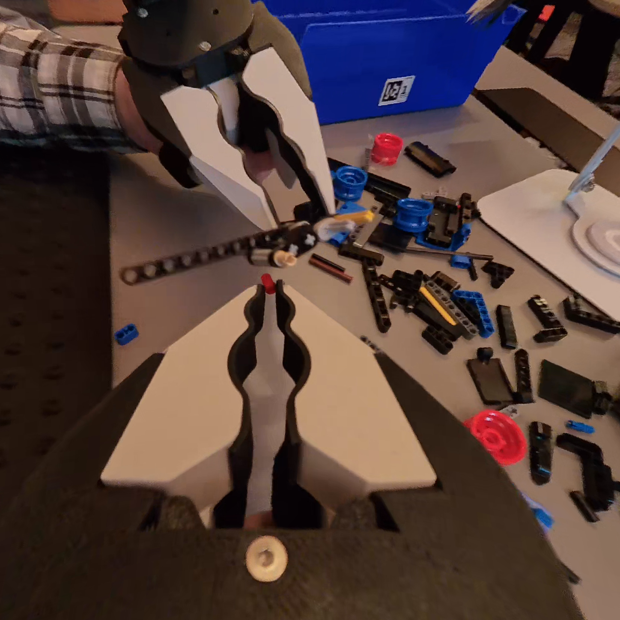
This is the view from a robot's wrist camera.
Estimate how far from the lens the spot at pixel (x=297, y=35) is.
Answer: Relative to the camera, the spot at pixel (x=297, y=35) sits at a depth of 20.2 in.
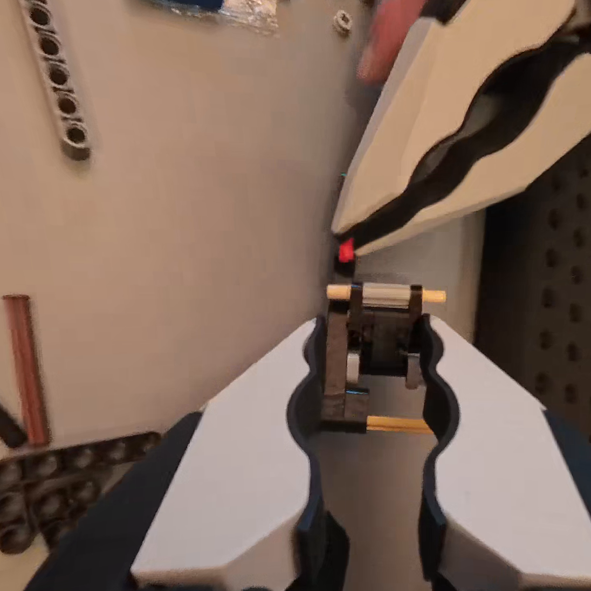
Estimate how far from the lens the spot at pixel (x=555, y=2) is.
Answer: Relative to the camera, the spot at pixel (x=555, y=2) sits at a depth of 4.8 in.
